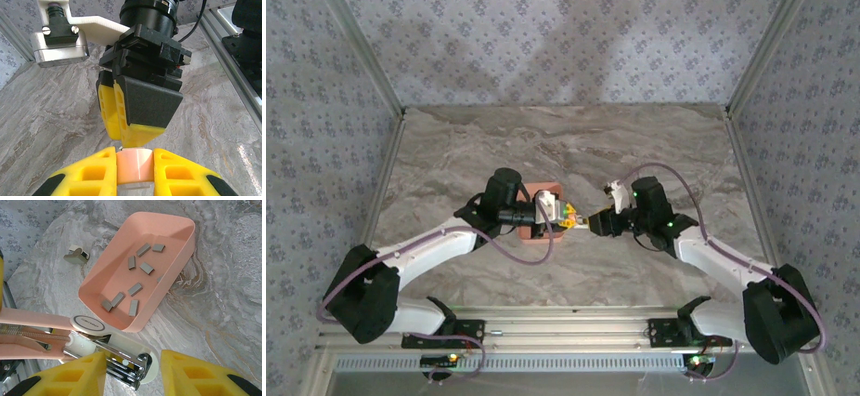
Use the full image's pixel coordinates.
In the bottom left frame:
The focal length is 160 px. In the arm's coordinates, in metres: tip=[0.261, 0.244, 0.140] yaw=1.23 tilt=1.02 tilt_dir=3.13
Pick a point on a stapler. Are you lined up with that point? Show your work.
Stapler: pixel (121, 361)
Going straight down, the gripper lands at: (133, 358)
Gap right in the picture ≈ -0.006 m
Gap up in the picture ≈ -0.001 m
Picture right, in the arm's axes = (cos(yaw), sin(yaw)) = (cos(1.23), sin(1.23)) = (0.334, 0.942)
Picture up, in the arm's axes = (-sin(yaw), cos(yaw)) = (-0.942, 0.334)
Move = gap right * picture right + gap up * picture up = -0.006 * (0.334, 0.942) + (-0.001) * (-0.942, 0.334) = (-0.001, -0.006) m
New position = tip + move = (0.261, 0.244) + (-0.001, -0.006) = (0.260, 0.238) m
Distance to move = sqrt((-0.001)^2 + (-0.006)^2) = 0.006 m
Lined up (within 0.02 m)? 0.006 < 0.02, so yes
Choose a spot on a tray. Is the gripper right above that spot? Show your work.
Tray: pixel (180, 253)
Going straight down, the gripper lands at: (133, 358)
Gap right in the picture ≈ 0.030 m
Gap up in the picture ≈ 0.132 m
Picture right, in the arm's axes = (cos(yaw), sin(yaw)) = (cos(1.23), sin(1.23)) = (0.334, 0.942)
Picture up, in the arm's axes = (-sin(yaw), cos(yaw)) = (-0.942, 0.334)
Move = gap right * picture right + gap up * picture up = 0.030 * (0.334, 0.942) + 0.132 * (-0.942, 0.334) = (-0.114, 0.072) m
New position = tip + move = (0.261, 0.244) + (-0.114, 0.072) = (0.147, 0.316) m
Distance to move = sqrt((-0.114)^2 + 0.072^2) = 0.135 m
Lined up (within 0.02 m)? 0.135 >= 0.02, so no
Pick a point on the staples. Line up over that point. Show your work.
Staples: pixel (135, 288)
Going straight down, the gripper lands at: (133, 358)
Gap right in the picture ≈ -0.054 m
Gap up in the picture ≈ 0.124 m
Picture right, in the arm's axes = (cos(yaw), sin(yaw)) = (cos(1.23), sin(1.23)) = (0.334, 0.942)
Picture up, in the arm's axes = (-sin(yaw), cos(yaw)) = (-0.942, 0.334)
Move = gap right * picture right + gap up * picture up = -0.054 * (0.334, 0.942) + 0.124 * (-0.942, 0.334) = (-0.135, -0.009) m
New position = tip + move = (0.261, 0.244) + (-0.135, -0.009) = (0.126, 0.235) m
Distance to move = sqrt((-0.135)^2 + (-0.009)^2) = 0.135 m
Lined up already (within 0.02 m)? 0.135 >= 0.02, so no
